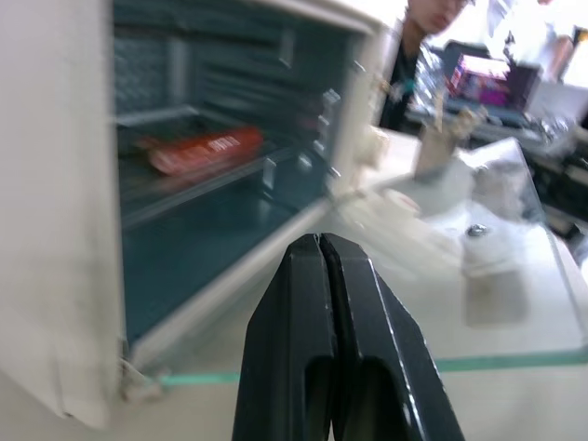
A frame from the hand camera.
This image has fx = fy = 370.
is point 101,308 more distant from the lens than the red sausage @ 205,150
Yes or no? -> No
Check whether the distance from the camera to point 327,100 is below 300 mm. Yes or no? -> No
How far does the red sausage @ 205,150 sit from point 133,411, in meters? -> 0.26 m
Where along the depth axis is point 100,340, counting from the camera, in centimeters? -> 14 cm
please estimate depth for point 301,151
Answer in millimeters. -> 401 mm
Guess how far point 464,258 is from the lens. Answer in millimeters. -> 369 mm
